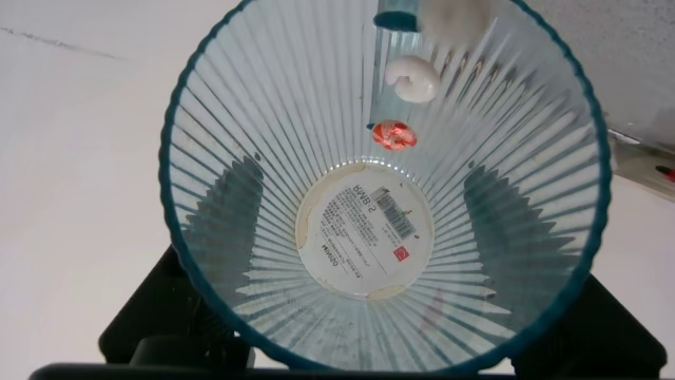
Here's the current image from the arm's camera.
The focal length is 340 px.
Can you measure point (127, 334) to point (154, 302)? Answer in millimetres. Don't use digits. seven millimetres
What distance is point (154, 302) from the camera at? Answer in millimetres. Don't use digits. seventy-one millimetres
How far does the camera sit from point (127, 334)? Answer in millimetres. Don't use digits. sixty-seven millimetres
